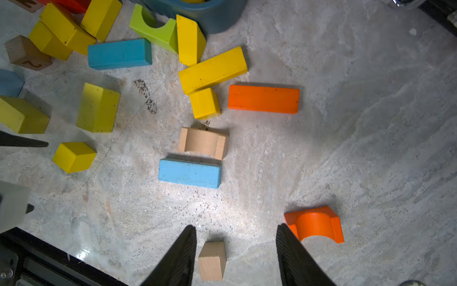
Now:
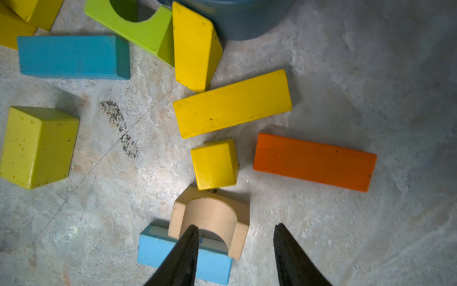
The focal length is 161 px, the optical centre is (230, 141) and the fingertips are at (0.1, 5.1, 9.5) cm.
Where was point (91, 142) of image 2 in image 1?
[128, 107]
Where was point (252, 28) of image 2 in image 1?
[220, 24]
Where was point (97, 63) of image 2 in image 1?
[134, 54]
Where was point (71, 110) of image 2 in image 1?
[115, 88]
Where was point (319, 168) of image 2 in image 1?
[266, 101]
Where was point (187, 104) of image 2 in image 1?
[186, 72]
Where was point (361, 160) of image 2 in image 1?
[291, 93]
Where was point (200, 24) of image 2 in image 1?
[190, 23]
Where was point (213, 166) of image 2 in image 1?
[202, 104]
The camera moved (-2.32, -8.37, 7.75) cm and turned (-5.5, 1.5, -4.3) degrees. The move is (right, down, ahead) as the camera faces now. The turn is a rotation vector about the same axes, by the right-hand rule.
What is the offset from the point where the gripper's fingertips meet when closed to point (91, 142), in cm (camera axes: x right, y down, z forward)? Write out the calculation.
Match in image 1: (128, 107)
Lens distortion: small, but non-square pixels can throw off triangulation
Estimated depth: about 15.3 cm
Right of the camera = (x - centre x) * depth / focal length = (91 - 230) * 15.3 / 161 = -13.2 cm
Down from the camera = (y - centre y) * depth / focal length = (142 - 141) * 15.3 / 161 = 0.1 cm
Offset = (right, down, depth) - fingertips = (-13.2, 0.1, 15.3) - (0.1, 5.1, 9.5) = (-13.3, -5.0, 5.8) cm
Between the fingers? no
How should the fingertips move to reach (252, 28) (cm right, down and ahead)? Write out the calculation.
Match in image 1: (220, 24)
Lens distortion: small, but non-square pixels can throw off triangulation
Estimated depth: about 10.8 cm
Right of the camera: about 1.4 cm
Down from the camera: about -7.1 cm
Offset = (right, down, depth) - fingertips = (1.4, -7.1, 10.8) - (0.1, 5.1, 9.5) = (1.3, -12.2, 1.3) cm
Between the fingers? no
